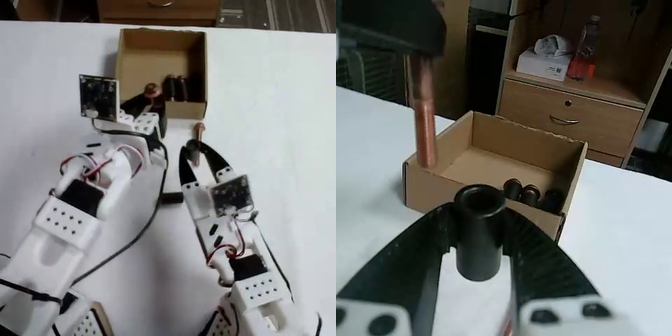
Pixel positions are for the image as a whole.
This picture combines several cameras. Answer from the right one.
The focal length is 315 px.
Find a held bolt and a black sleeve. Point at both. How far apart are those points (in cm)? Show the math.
Held bolt: at (422, 105), depth ≈ 14.7 cm
Black sleeve: at (480, 238), depth ≈ 12.4 cm
Offset in the image plane ≈ 6.4 cm
Depth offset = 14.7 - 12.4 = 2.3 cm
Distance = √(offset in the image plane² + depth offset²) = √(6.4² + 2.3²) = 6.8 cm
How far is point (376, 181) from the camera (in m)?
0.346
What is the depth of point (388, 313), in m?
0.074
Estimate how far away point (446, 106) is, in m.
1.521
